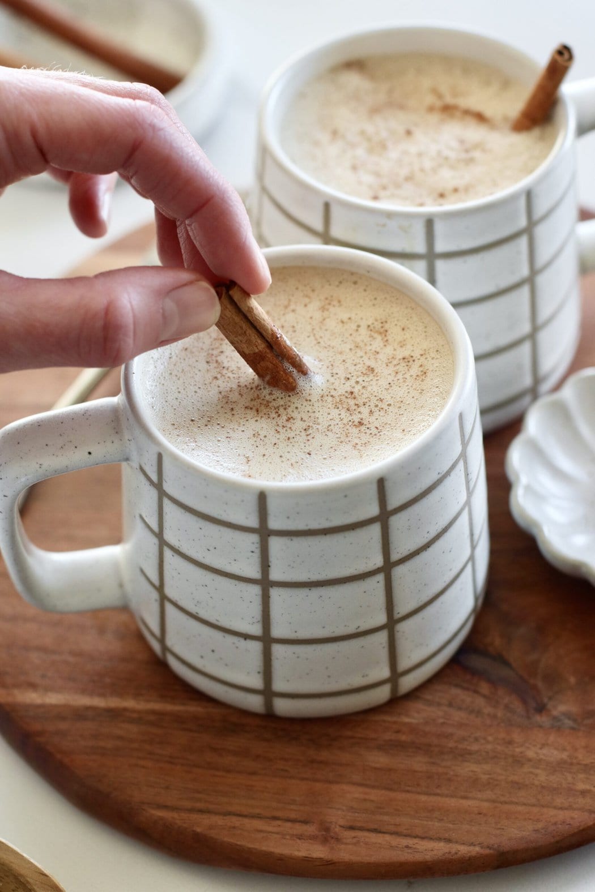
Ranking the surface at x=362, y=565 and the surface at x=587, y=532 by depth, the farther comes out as the surface at x=587, y=532.
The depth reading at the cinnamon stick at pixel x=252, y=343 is 37.3 centimetres.
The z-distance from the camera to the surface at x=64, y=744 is 39.5 centimetres.
